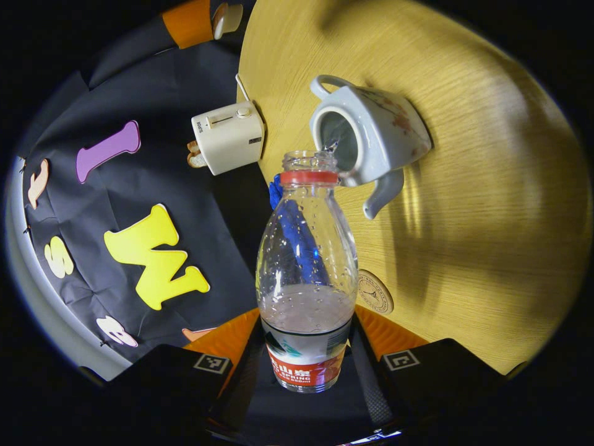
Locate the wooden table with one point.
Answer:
[482,204]

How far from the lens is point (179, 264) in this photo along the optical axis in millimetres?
522

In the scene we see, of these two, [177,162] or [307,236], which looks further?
[177,162]

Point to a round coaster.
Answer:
(375, 291)

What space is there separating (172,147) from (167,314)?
0.649 meters

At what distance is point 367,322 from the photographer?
105 mm

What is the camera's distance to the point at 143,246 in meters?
0.484

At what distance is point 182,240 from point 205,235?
0.081m

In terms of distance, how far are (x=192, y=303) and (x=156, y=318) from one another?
207mm

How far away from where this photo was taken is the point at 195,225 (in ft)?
1.734

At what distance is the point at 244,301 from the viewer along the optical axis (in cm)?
57.8

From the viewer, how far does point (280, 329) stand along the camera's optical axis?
9.6cm

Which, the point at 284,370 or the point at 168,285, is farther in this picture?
the point at 168,285

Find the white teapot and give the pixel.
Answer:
(375, 136)

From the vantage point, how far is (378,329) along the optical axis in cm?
9.5

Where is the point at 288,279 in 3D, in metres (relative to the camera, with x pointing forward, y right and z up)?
(0.096, -0.004, -0.033)

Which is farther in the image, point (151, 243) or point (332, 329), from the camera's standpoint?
point (151, 243)

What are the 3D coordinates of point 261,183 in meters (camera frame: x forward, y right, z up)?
(0.577, -0.109, 0.135)

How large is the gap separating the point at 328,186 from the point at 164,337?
886 millimetres

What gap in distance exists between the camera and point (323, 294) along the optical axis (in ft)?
0.310

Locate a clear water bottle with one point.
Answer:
[307,260]

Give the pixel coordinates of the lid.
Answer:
[227,17]
